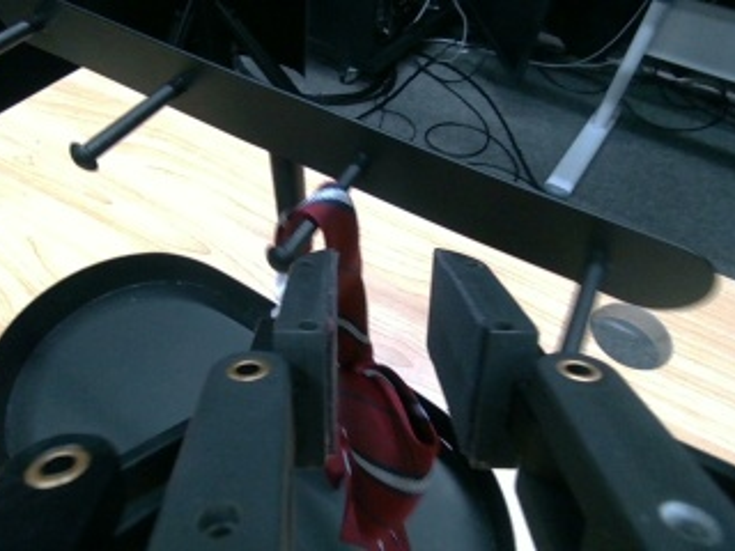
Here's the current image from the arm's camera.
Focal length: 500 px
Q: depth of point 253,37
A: about 137.3cm
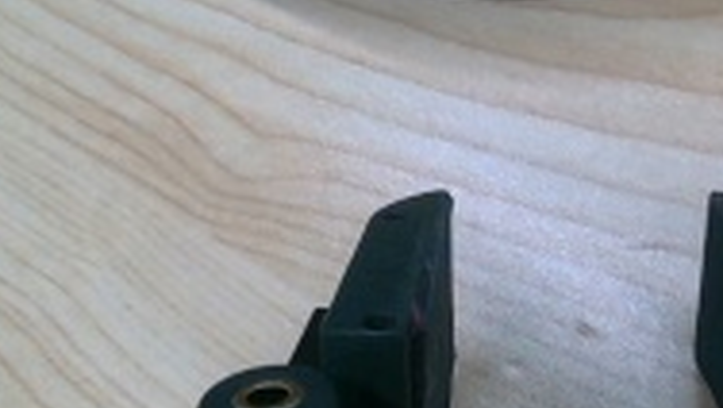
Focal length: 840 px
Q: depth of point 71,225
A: about 14.3cm
